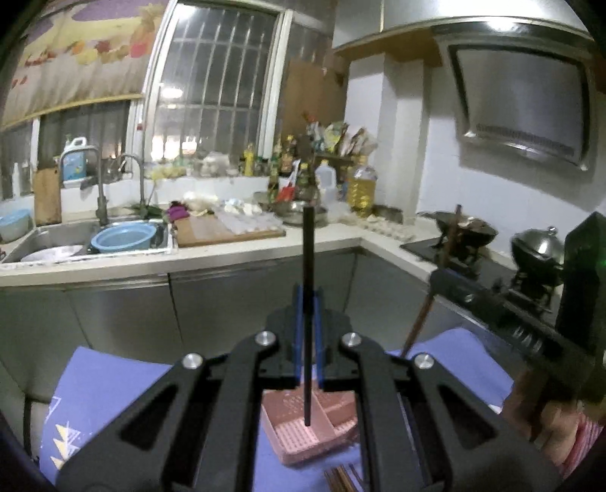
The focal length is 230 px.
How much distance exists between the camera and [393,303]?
842 mm

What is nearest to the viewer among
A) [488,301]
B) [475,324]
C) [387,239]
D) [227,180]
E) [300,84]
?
[488,301]

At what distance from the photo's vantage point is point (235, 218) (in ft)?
2.70

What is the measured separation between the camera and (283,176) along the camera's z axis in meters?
1.26

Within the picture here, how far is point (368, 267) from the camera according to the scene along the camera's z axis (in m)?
0.94

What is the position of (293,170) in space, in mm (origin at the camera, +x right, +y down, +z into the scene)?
(-76, -388, 1267)

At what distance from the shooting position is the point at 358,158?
113.1 cm

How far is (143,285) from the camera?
21.24 inches

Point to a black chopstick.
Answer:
[308,258]

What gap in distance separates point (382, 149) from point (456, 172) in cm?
43.7

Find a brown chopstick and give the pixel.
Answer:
[417,326]

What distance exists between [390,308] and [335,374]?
882mm

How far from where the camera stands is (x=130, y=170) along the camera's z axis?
85.8cm

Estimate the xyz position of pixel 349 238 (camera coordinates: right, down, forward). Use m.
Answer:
(0.171, -0.005, 0.923)

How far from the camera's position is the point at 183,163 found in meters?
1.02

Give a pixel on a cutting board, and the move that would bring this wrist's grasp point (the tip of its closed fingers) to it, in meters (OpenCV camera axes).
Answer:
(220, 231), offset (-0.294, -0.064, 0.629)

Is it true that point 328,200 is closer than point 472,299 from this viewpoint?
No

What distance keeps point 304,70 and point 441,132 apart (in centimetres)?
89.5

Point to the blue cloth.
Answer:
(99, 382)

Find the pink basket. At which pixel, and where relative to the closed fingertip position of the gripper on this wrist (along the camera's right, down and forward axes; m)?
(299, 439), offset (-0.012, 0.293, 0.146)

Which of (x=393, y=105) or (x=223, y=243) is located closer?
(x=223, y=243)

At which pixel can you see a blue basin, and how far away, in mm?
(123, 237), 626 mm

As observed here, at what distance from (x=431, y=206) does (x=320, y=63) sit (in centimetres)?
123.5
